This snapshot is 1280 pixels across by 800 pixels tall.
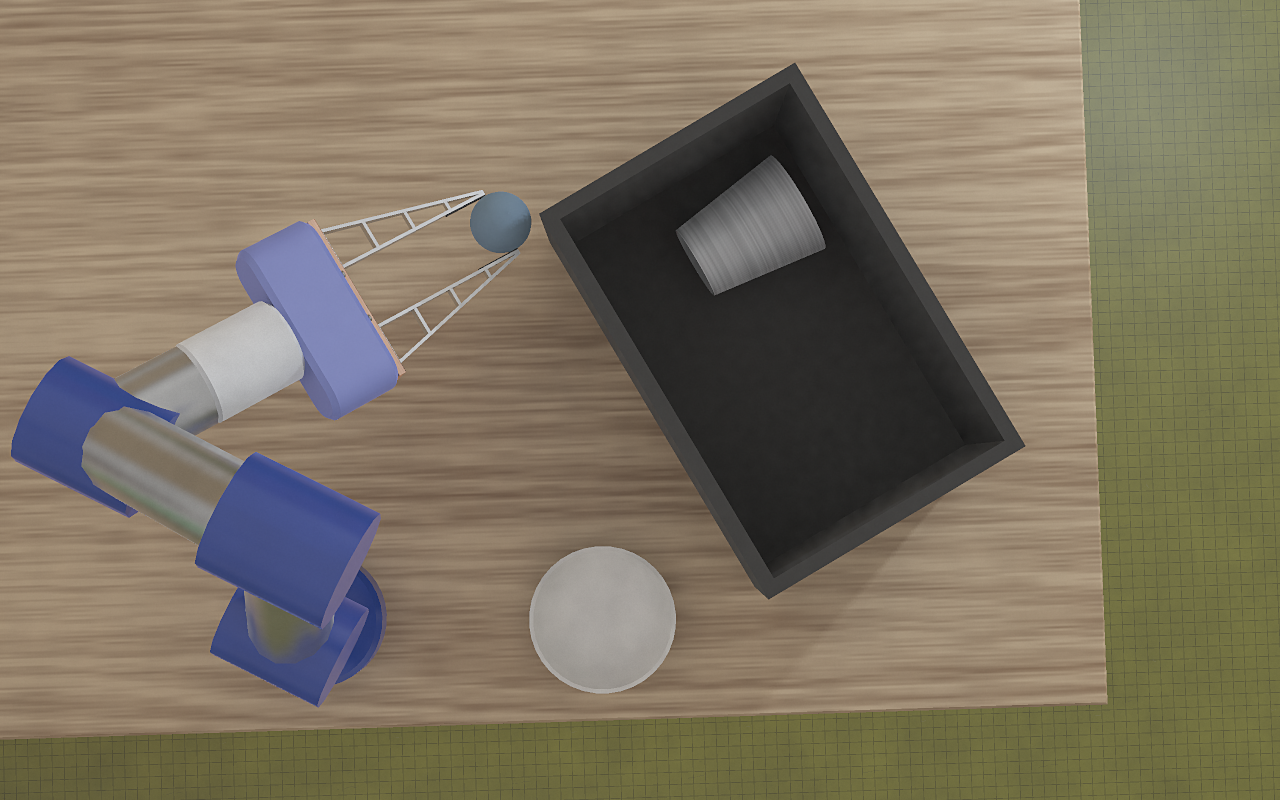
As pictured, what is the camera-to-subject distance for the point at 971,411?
57.07 inches

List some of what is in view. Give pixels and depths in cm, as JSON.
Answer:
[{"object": "bowl", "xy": [602, 619], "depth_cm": 155.1}]

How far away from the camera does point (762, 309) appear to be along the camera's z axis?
156.1 cm

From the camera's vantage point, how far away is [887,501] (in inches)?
57.62

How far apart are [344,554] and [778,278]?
0.507m

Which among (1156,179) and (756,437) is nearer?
(756,437)

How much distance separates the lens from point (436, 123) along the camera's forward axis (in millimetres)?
1569

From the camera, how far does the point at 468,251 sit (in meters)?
1.566

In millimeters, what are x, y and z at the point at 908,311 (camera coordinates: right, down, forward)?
(189, -62, 1464)

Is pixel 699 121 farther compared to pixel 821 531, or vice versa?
pixel 821 531

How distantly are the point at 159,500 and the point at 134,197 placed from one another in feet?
1.313

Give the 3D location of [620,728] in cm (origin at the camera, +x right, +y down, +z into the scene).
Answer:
(-2.1, 36.0, 228.5)

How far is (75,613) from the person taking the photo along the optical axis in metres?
1.555

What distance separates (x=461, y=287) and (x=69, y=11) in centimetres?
36.3

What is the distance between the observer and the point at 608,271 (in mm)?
1562

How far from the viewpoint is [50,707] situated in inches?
61.12

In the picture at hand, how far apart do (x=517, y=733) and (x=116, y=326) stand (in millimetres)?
874
